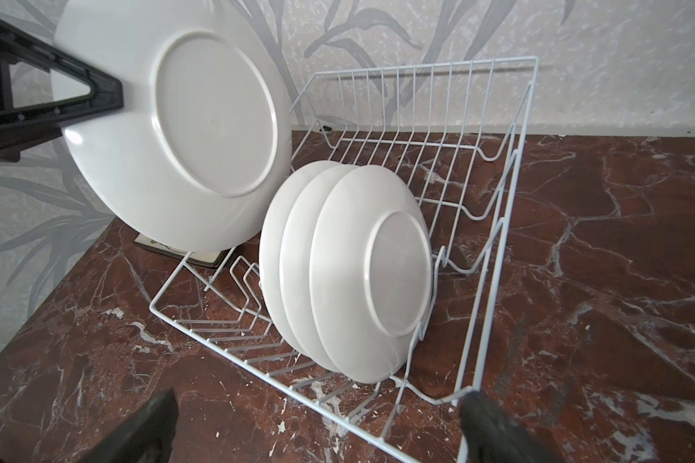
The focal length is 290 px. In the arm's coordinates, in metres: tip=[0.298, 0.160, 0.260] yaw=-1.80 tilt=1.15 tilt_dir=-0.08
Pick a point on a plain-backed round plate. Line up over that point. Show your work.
Plain-backed round plate: pixel (371, 257)
Where the gripper would land: (374, 442)
Offset right in the picture ≈ 0.020 m
Offset up in the picture ≈ 0.119 m
Picture right, in the arm's axes = (cos(yaw), sin(yaw)) = (cos(-1.80), sin(-1.80)) = (-0.227, -0.974)
Picture up, in the arm's axes = (-sin(yaw), cos(yaw)) = (0.974, -0.227)
Move = offset right × picture right + offset up × picture up = 0.020 × (-0.227, -0.974) + 0.119 × (0.974, -0.227) = (0.111, -0.046) m
Target = tip + move = (0.298, 0.160) + (0.111, -0.046) = (0.409, 0.114) m
Length of the move = √(0.111² + (-0.046)²) = 0.120 m
Lined up before moving (within 0.02 m)? 0.120 ≥ 0.02, so no
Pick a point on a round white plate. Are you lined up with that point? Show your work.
Round white plate: pixel (286, 196)
Where the gripper would land: (374, 442)
Offset right in the picture ≈ -0.045 m
Offset up in the picture ≈ 0.172 m
Picture right, in the arm's axes = (cos(yaw), sin(yaw)) = (cos(-1.80), sin(-1.80)) = (-0.227, -0.974)
Picture up, in the arm's axes = (-sin(yaw), cos(yaw)) = (0.974, -0.227)
Move = offset right × picture right + offset up × picture up = -0.045 × (-0.227, -0.974) + 0.172 × (0.974, -0.227) = (0.178, 0.005) m
Target = tip + move = (0.298, 0.160) + (0.178, 0.005) = (0.476, 0.165) m
Length of the move = √(0.178² + 0.005²) = 0.178 m
Lined up (within 0.02 m)? 0.178 ≥ 0.02, so no
